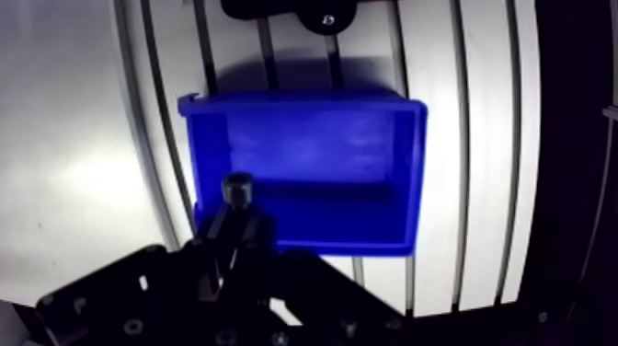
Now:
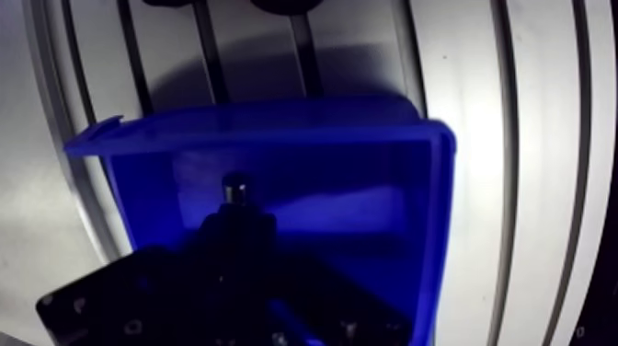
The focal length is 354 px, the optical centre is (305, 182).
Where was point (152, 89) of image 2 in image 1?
[218, 75]
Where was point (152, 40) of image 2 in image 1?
[222, 40]
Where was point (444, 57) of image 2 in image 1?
[422, 68]
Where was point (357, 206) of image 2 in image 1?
[361, 163]
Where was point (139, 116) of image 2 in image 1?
[206, 94]
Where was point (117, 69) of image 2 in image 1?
[189, 59]
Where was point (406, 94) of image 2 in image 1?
[396, 90]
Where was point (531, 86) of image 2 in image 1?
[478, 87]
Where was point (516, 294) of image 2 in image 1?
[473, 235]
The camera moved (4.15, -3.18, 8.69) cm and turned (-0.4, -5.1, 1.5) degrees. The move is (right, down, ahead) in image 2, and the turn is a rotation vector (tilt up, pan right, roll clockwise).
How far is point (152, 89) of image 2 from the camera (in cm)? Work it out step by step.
Same point in image 1: (218, 75)
Lens distortion: too large to triangulate
Depth by eye ≈ 18.7 cm
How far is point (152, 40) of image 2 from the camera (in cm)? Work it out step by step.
Same point in image 1: (222, 40)
Lens distortion: too large to triangulate
Depth by eye ≈ 17.5 cm
